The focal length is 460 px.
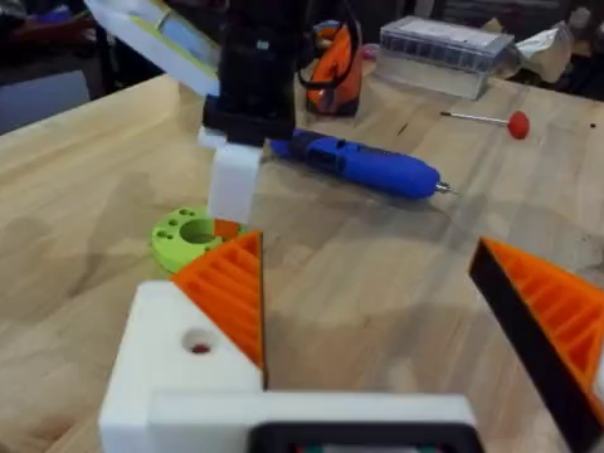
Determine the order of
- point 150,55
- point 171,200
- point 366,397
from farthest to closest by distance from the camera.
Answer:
point 171,200 > point 150,55 > point 366,397

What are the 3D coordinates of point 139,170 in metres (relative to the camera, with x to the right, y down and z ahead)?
(-0.195, -0.067, 0.534)

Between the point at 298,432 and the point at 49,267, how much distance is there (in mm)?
363

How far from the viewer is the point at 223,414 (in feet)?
0.323

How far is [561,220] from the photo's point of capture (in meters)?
0.533

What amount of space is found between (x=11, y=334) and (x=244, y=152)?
0.225 metres

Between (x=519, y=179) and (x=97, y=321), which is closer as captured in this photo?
(x=97, y=321)

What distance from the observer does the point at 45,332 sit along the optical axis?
1.101 ft

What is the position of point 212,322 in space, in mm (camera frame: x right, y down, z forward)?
(-28, 29, 138)

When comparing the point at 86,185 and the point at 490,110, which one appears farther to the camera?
the point at 490,110

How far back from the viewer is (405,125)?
704 millimetres

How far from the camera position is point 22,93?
4.426 ft

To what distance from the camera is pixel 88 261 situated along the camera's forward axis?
40.3cm

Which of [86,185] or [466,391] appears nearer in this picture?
[466,391]

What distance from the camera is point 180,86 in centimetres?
75.4

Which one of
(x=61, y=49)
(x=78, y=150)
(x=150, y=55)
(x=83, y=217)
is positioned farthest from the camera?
(x=61, y=49)

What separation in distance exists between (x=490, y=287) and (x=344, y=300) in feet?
0.723

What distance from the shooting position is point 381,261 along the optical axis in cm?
44.6

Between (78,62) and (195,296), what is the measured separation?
1654 mm

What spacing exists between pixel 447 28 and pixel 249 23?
0.657 meters

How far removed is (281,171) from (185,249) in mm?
199

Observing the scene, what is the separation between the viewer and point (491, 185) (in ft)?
1.904

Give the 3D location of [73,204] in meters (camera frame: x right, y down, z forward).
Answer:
(-0.243, -0.024, 0.469)
